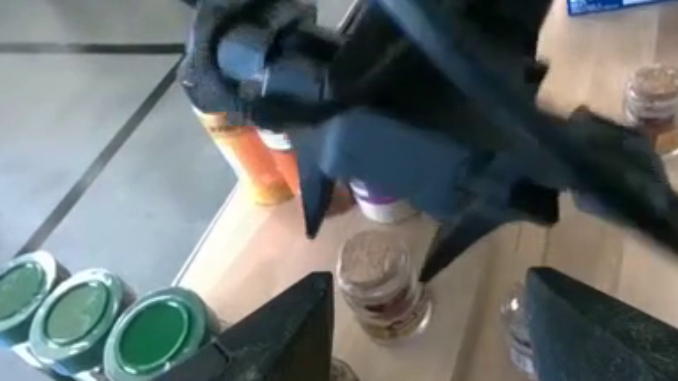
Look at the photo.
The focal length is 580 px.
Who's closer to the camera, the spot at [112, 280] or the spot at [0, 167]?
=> The spot at [112, 280].
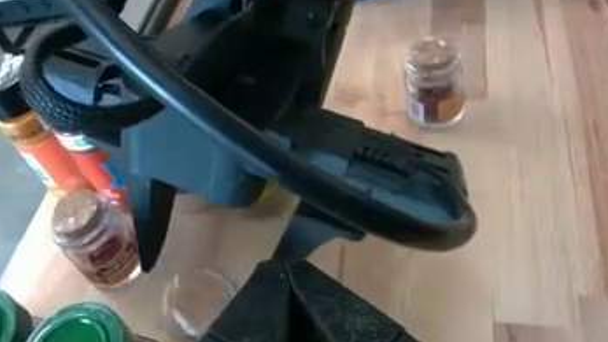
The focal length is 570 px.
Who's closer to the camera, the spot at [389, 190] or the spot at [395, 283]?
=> The spot at [389, 190].
